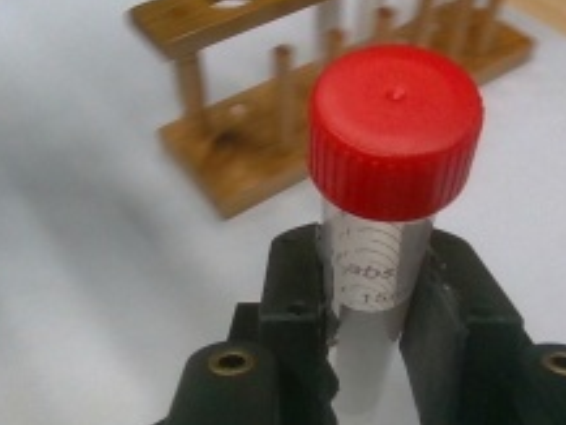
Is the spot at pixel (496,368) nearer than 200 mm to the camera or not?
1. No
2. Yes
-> 2
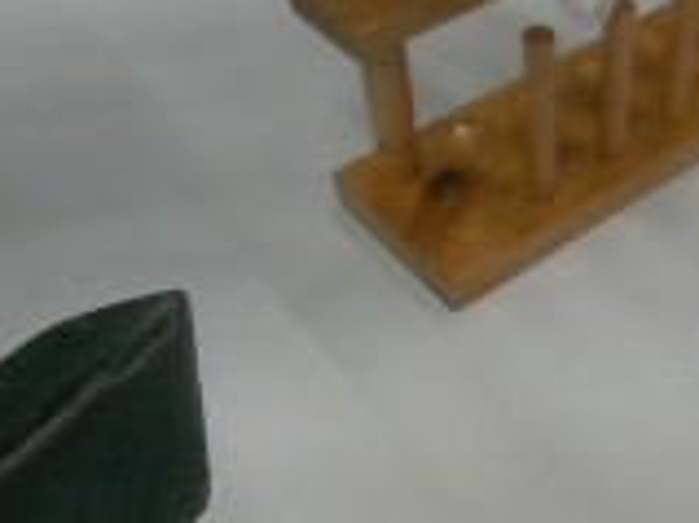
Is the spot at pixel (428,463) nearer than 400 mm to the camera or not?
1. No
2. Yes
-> 2
